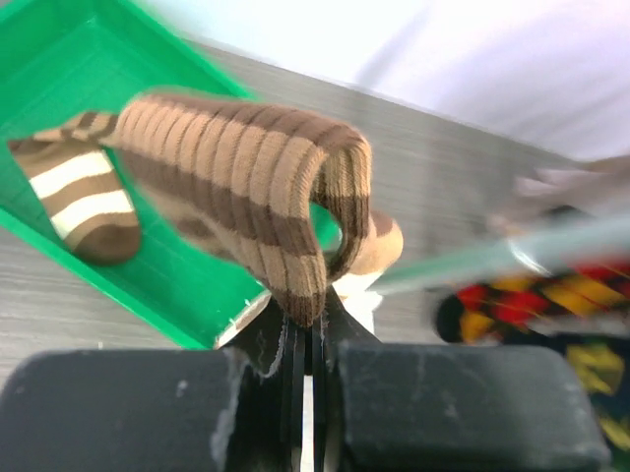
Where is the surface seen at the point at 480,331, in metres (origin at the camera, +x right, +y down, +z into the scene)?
(0.180, 0.103, 0.420)

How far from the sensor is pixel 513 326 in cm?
38.6

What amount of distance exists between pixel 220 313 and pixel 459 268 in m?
0.248

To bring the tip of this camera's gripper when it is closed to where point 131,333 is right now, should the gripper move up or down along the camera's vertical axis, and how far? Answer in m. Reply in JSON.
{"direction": "down", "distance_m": 0.076}

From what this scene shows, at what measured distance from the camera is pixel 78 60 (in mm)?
414

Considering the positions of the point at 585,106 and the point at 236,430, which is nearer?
the point at 236,430

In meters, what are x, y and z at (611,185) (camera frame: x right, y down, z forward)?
(0.246, -0.044, 0.318)

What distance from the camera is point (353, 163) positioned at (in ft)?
0.265

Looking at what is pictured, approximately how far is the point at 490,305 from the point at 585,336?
0.093m

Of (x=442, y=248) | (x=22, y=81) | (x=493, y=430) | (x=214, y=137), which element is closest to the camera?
(x=493, y=430)

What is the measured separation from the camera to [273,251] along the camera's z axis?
3.63 inches

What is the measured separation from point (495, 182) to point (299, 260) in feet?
1.883

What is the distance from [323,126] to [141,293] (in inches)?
14.16

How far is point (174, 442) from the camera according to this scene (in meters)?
0.029

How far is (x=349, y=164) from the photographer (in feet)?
0.267

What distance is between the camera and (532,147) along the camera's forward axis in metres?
0.629

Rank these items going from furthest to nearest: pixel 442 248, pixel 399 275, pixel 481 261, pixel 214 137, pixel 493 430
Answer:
pixel 442 248
pixel 399 275
pixel 481 261
pixel 214 137
pixel 493 430

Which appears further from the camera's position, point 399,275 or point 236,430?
point 399,275

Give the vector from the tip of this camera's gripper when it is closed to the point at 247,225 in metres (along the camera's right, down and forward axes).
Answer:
(-0.013, -0.021, -0.056)

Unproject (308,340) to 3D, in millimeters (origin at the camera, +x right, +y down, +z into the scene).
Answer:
(-2, 25, 95)

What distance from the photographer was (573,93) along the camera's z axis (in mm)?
505

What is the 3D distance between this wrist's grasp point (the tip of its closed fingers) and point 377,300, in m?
0.314

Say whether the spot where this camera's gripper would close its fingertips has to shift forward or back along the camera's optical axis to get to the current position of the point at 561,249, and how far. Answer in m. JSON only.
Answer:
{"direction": "forward", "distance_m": 0.058}

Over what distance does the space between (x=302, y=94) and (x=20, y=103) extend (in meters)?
0.309

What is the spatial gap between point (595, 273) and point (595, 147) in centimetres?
40.4

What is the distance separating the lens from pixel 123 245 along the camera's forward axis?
37.9cm

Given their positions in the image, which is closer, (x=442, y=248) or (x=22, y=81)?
(x=22, y=81)
